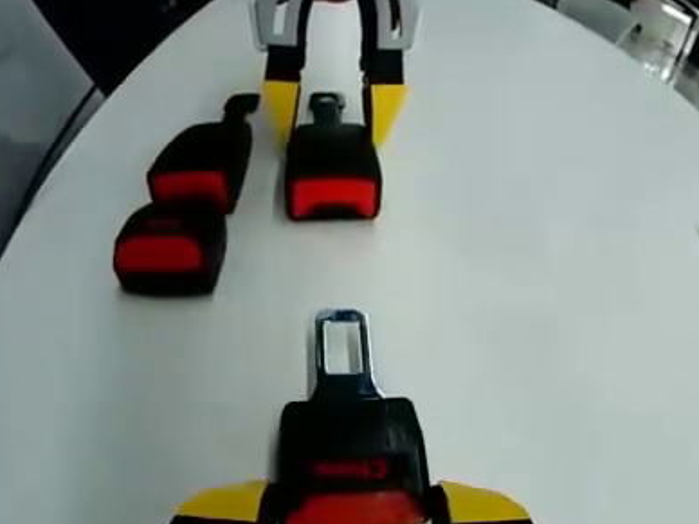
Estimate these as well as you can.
Seen from the camera, the surface at (393, 371) lies further off than the surface at (438, 496) by about 2.7 in.
Depth comparison of the surface at (454, 110) and the surface at (395, 72): the farther is the surface at (454, 110).
In the real scene, the surface at (454, 110) and the surface at (328, 211) are separated by 7.5 in, point to point.
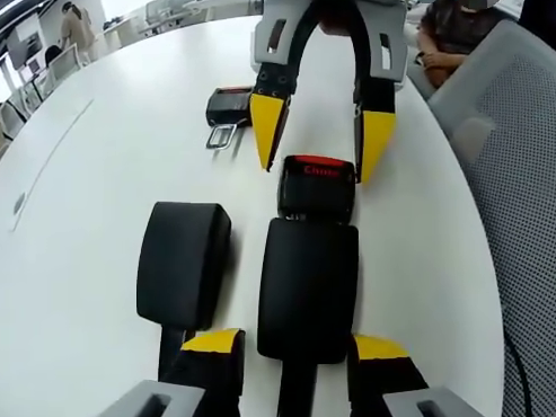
Depth comparison of the surface at (228, 161) and the surface at (365, 170): the farther is the surface at (228, 161).
In the real scene, the surface at (146, 361) and the surface at (102, 124) are separated by 12.0 in, point to point.
